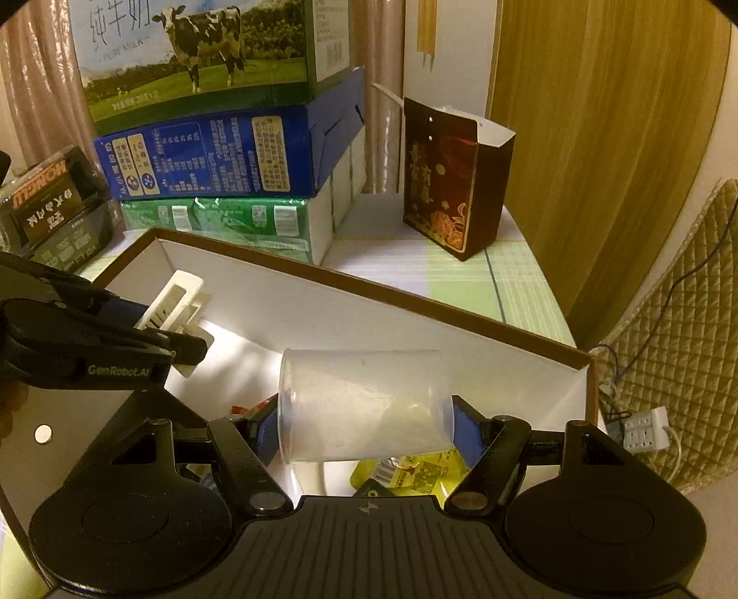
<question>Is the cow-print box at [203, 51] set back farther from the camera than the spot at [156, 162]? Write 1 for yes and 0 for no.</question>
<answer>0</answer>
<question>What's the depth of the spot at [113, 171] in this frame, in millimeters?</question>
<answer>314 mm</answer>
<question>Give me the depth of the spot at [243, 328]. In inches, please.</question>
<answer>12.4 in</answer>
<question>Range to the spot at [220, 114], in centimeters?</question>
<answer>25.6 cm</answer>
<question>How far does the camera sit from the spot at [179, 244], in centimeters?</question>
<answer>26.3 cm</answer>
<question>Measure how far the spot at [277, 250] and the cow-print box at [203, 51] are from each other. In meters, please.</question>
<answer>0.226 m</answer>
